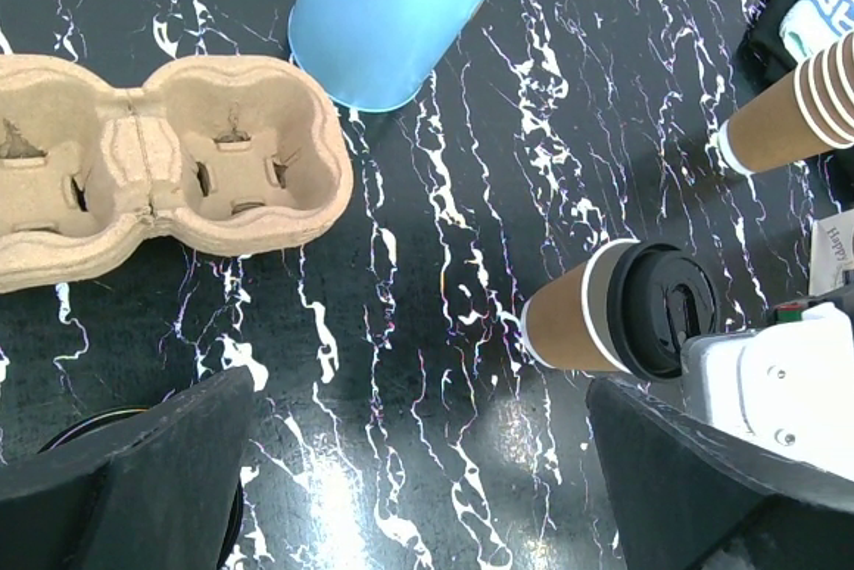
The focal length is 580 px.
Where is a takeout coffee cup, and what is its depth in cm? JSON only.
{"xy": [625, 311], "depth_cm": 33.8}
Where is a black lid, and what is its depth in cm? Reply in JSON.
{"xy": [660, 299], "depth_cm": 33.6}
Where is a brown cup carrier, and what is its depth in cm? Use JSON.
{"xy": [221, 156], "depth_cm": 34.0}
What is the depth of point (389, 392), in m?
0.38
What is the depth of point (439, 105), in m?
0.44
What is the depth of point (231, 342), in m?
0.35
